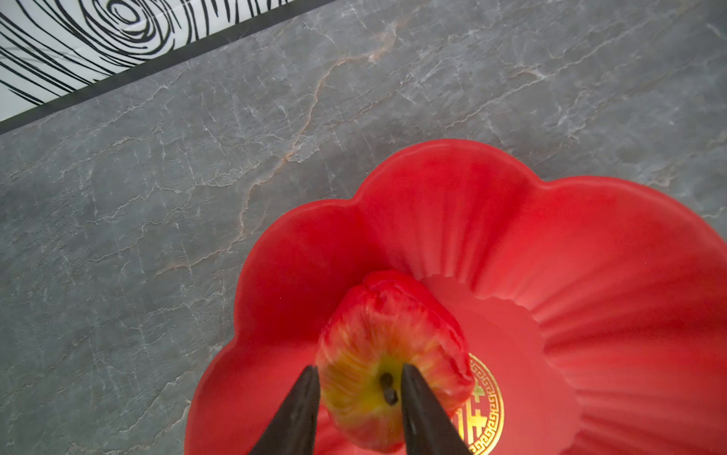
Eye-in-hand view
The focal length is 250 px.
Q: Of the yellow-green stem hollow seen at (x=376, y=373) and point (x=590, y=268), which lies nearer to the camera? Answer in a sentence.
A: Looking at the yellow-green stem hollow seen at (x=376, y=373) and point (x=590, y=268), what sits nearer the lens is the yellow-green stem hollow seen at (x=376, y=373).
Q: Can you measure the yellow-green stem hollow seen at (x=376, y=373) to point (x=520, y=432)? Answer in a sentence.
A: The distance from the yellow-green stem hollow seen at (x=376, y=373) to point (x=520, y=432) is 11.1 centimetres.
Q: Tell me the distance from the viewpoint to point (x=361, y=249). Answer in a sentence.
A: The distance between the lens and point (x=361, y=249) is 14.5 centimetres.
